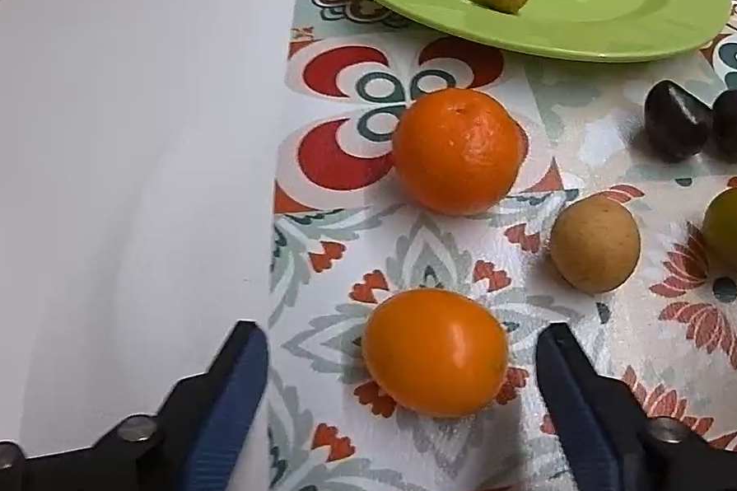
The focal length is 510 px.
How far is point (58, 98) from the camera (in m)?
0.209
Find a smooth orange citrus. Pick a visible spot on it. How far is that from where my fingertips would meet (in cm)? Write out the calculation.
Where the fingertips would meet: at (400, 332), depth ≈ 13.1 cm
Smooth orange citrus: at (436, 351), depth ≈ 11.4 cm
Forward = object depth − fingertip depth = 11.4 − 13.1 = -1.7 cm
Right of the fingertips ≈ 0.8 cm
Down from the fingertips ≈ 0.0 cm
Straight-line distance = √(forward² + right² + down²) = √((-1.7)² + 0.8² + 0.0²) = 1.9 cm
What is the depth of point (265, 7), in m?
0.237
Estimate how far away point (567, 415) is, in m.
0.094
